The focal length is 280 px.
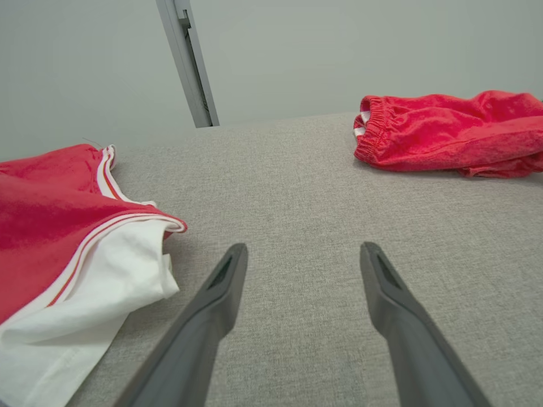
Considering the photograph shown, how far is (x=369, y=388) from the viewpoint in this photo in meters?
0.13

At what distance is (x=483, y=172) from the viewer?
0.24 metres

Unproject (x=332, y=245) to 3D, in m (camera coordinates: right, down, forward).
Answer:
(0.044, 0.030, 0.196)

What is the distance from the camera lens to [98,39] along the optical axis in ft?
2.04

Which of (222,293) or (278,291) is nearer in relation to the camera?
(222,293)

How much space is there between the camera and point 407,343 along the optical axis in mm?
64

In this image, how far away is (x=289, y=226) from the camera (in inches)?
8.49

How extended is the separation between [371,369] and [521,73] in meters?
0.92

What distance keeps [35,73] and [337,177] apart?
0.77 m

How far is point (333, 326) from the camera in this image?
0.15 metres

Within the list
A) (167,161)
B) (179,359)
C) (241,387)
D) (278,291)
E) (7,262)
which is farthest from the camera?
(167,161)

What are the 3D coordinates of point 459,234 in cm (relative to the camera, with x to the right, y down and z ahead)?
(13.7, 2.3, 19.0)

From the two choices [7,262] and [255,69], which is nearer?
[7,262]

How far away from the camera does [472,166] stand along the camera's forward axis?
9.17 inches

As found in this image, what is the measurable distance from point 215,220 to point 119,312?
99 mm

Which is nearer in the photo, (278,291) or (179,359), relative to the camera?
(179,359)

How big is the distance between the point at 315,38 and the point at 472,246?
0.60 m

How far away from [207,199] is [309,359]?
0.16 m

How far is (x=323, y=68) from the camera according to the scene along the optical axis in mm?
660

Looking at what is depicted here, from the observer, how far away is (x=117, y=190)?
0.886 feet

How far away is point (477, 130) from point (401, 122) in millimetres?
68

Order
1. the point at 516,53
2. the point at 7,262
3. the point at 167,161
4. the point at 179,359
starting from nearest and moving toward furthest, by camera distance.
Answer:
1. the point at 179,359
2. the point at 7,262
3. the point at 167,161
4. the point at 516,53

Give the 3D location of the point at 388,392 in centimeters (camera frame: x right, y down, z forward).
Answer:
(5.5, 8.9, 12.5)
